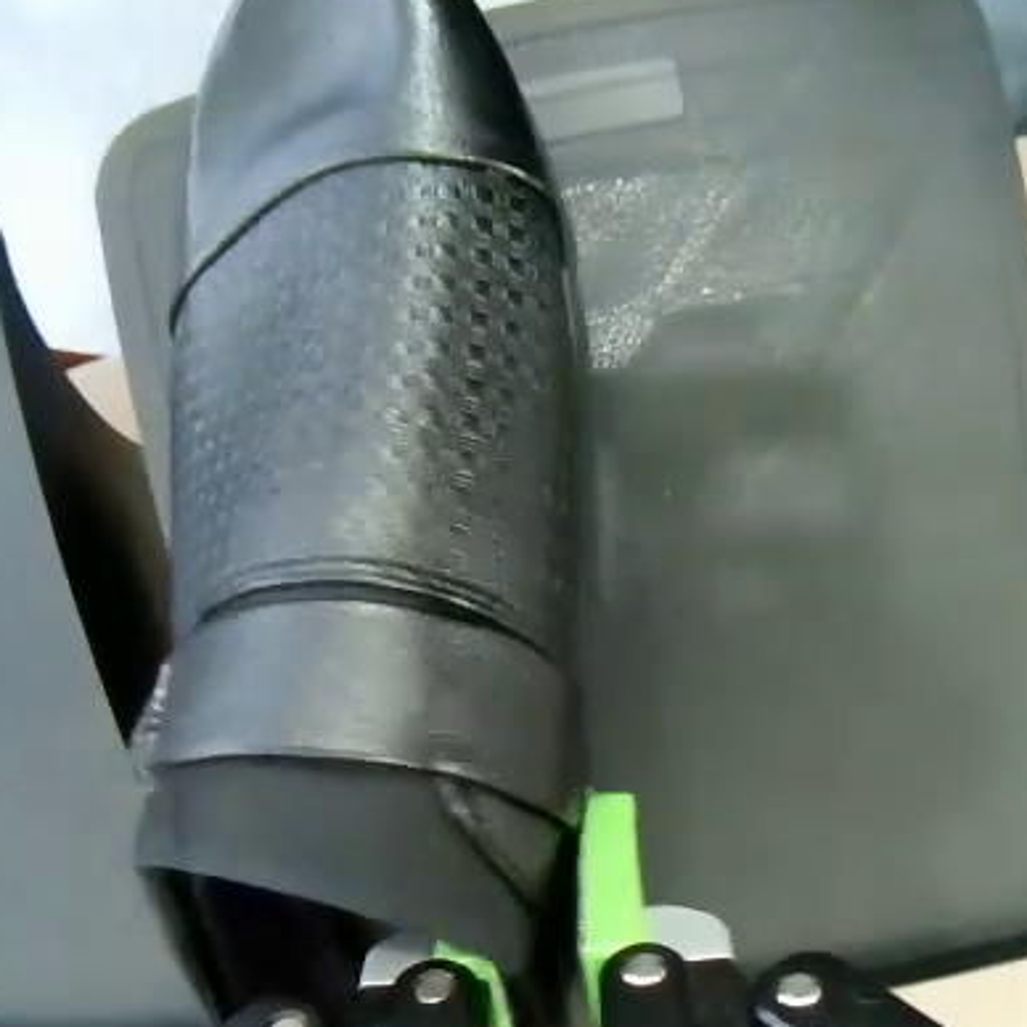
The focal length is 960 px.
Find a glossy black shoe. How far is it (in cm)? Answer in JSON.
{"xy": [379, 451], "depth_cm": 12.9}
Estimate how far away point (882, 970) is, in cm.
23.0
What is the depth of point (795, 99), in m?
0.184
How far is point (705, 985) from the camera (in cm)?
10.5
